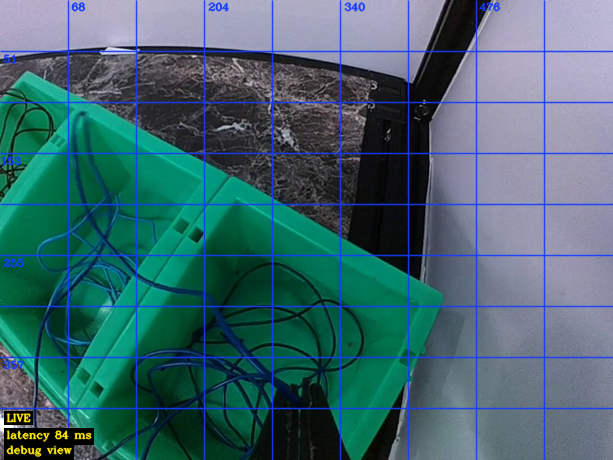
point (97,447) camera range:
0.14 m
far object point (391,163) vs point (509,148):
Point (391,163)
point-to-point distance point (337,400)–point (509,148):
0.19 m
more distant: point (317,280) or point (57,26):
Point (57,26)
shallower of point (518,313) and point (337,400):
Point (518,313)
